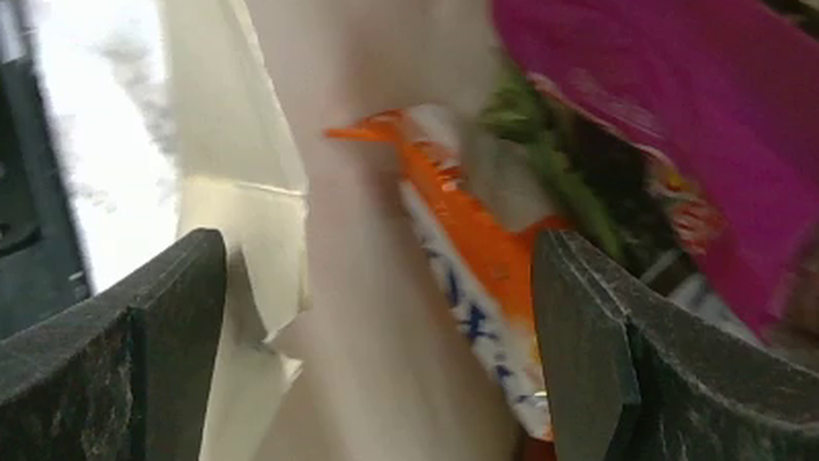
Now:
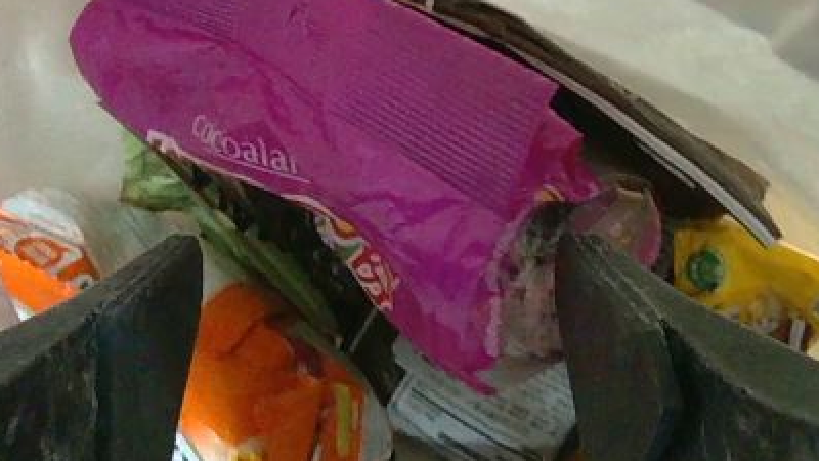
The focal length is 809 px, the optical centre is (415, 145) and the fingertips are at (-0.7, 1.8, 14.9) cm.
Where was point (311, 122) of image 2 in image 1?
[679, 93]
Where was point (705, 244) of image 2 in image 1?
out of view
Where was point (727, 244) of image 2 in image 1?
out of view
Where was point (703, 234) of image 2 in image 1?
out of view
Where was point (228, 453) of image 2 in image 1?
[529, 338]
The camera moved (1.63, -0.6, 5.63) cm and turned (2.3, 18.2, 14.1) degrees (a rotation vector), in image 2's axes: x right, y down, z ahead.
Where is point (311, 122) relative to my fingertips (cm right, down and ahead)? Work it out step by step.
Same point in image 1: (679, 93)
Lens distortion: small
Without the rotation = (679, 93) rotated by (-2.3, -18.2, -14.1) degrees = (400, 98)
Parallax in x = 400 - 311 = 89 px
Pixels from centre = 400 - 415 = -15 px
Depth = (focal length * move right - pixels from centre * move ahead) / parallax = (809 * 1.63 - (-15) * 5.63) / 89 = (1318.67 - (-84.45)) / 89 = 1403.12 / 89 = 15.8 cm
Right of the camera = (x - centre x) * depth / focal length = (311 - 415) * 15.8 / 809 = -2.0 cm
Down from the camera = (y - centre y) * depth / focal length = (122 - 145) * 15.8 / 809 = -0.4 cm
From the fingertips = (right, down, depth) - fingertips = (-2.0, -0.4, 15.8) - (-0.7, 1.8, 14.9) = (-1.3, -2.2, 0.9) cm
Between the fingers? no
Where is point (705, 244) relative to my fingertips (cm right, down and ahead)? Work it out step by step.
Same point in image 1: out of view, so can't triangulate
Estimated depth ≈ 26.5 cm
Right of the camera = (x - centre x) * depth / focal length = (705 - 415) * 26.5 / 809 = 9.5 cm
Down from the camera = (y - centre y) * depth / focal length = (244 - 145) * 26.5 / 809 = 3.2 cm
From the fingertips = (right, down, depth) - fingertips = (9.5, 3.2, 26.5) - (-0.7, 1.8, 14.9) = (10.2, 1.4, 11.6) cm
Between the fingers? no
